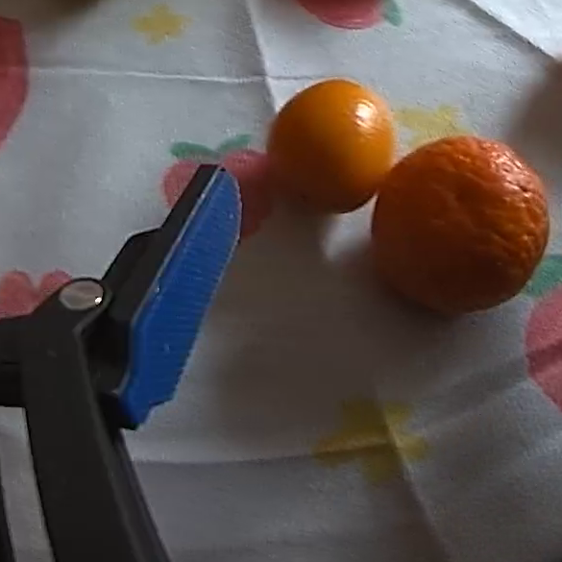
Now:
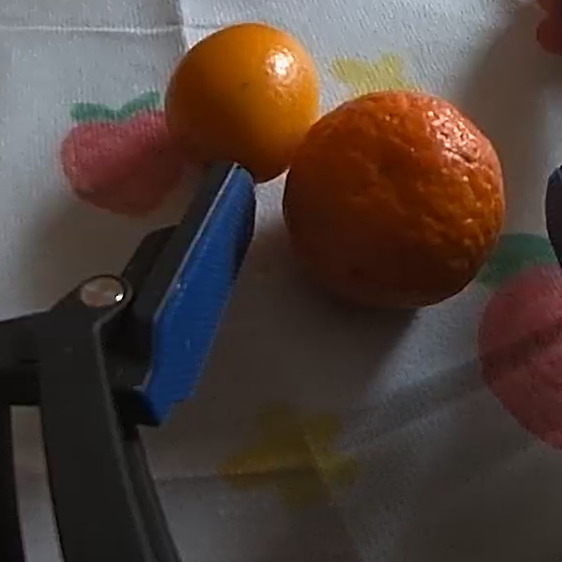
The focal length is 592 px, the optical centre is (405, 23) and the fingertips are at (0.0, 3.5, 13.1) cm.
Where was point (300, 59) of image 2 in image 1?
[380, 109]
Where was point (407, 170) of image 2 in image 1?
[478, 198]
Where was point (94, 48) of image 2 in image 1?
[187, 94]
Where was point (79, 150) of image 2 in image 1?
[180, 183]
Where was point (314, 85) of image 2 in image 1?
[391, 131]
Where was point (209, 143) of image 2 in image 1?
[309, 178]
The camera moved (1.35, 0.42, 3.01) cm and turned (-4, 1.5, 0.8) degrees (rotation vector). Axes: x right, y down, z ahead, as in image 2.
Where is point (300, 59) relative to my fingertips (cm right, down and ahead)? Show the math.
In image 1: (380, 109)
Lens distortion: small
With the camera's turn undone = (380, 109) rotated by (4, -1.5, -0.8) degrees = (366, 68)
Shift in x = 366 − 300 = 66 px
Pixels from centre = 366 − 405 = -39 px
Depth = (focal length × move right − pixels from centre × move ahead) / shift = (592 × 1.35 − (-39) × 3.01) / 66 = (799.2 − (-117.39)) / 66 = 916.59 / 66 = 13.9 cm
Right of the camera = (x − centre x) × depth / focal length = (300 − 405) × 13.9 / 592 = -2.5 cm
Down from the camera = (y − centre y) × depth / focal length = (59 − 23) × 13.9 / 592 = 0.8 cm
From the fingertips = (right, down, depth) − fingertips = (-2.5, 0.8, 13.9) − (0.0, 3.5, 13.1) = (-2.5, -2.7, 0.8) cm
Between the fingers? no
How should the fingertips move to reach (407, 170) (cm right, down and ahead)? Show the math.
In image 1: (478, 198)
Lens distortion: small
With the camera's turn undone = (478, 198) rotated by (4, -1.5, -0.8) degrees = (463, 153)
Shift in x = 463 − 407 = 56 px
Pixels from centre = 463 − 405 = 58 px
Depth = (focal length × move right − pixels from centre × move ahead) / shift = (592 × 1.35 − 58 × 3.01) / 56 = (799.2 − 174.58) / 56 = 624.62 / 56 = 11.2 cm
Right of the camera = (x − centre x) × depth / focal length = (407 − 405) × 11.2 / 592 = 0.0 cm
Down from the camera = (y − centre y) × depth / focal length = (170 − 23) × 11.2 / 592 = 2.8 cm
From the fingertips = (right, down, depth) − fingertips = (0.0, 2.8, 11.2) − (0.0, 3.5, 13.1) = (0.0, -0.7, -1.9) cm
Between the fingers? maybe
